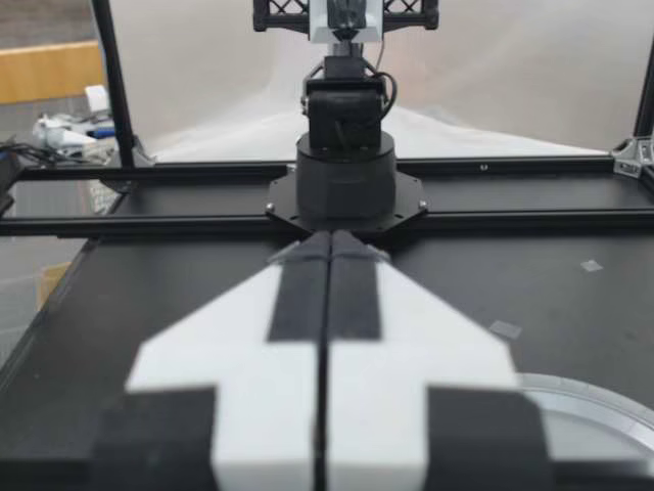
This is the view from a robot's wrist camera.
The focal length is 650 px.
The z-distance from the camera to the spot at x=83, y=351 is 0.616 meters.
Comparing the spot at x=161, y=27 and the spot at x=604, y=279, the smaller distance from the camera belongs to the spot at x=604, y=279.
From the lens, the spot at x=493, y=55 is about 1.031 meters away.
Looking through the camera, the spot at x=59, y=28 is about 5.090 meters away.
